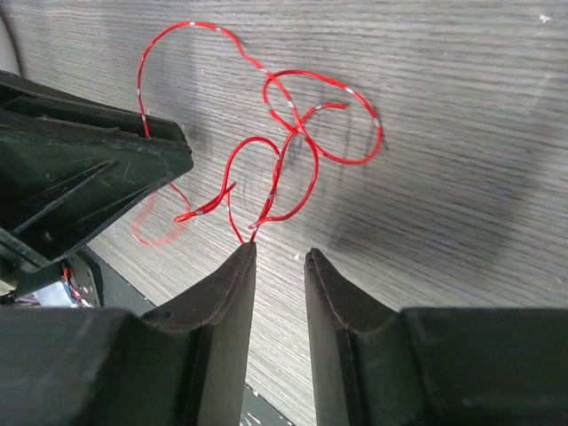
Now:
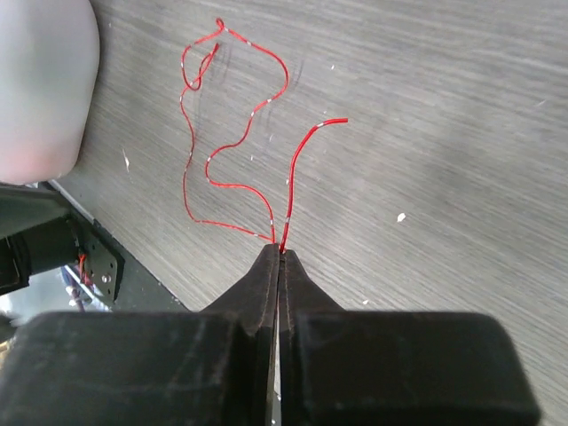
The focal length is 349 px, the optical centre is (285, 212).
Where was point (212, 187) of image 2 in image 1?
hidden
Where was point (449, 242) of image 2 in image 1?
[362, 142]
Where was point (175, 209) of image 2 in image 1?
hidden
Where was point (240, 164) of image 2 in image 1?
hidden
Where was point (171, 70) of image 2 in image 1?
[64, 40]
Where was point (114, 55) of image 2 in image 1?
[24, 47]
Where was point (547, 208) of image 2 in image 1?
[475, 32]
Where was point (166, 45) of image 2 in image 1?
[51, 13]
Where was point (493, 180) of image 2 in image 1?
[390, 21]
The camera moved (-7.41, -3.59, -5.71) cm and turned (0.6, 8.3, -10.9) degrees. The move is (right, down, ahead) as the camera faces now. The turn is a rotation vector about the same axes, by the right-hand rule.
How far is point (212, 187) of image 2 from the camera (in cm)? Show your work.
Match in image 1: hidden, so can't triangulate
Depth: about 28.3 cm
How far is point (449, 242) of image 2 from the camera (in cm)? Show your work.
Match in image 1: (362, 142)
Lens distortion: small
Without the rotation = (362, 142) rotated by (-0.6, -8.3, 10.9) degrees = (322, 158)
Parallax in x = 322 - 449 = -127 px
Pixels from centre = 322 - 285 = 37 px
Depth = (focal length * move right - pixels from centre * move ahead) / parallax = (349 * (-7.41) - 37 * (-5.71)) / (-127) = (-2586.09 - (-211.27)) / (-127) = -2374.82 / (-127) = 18.7 cm
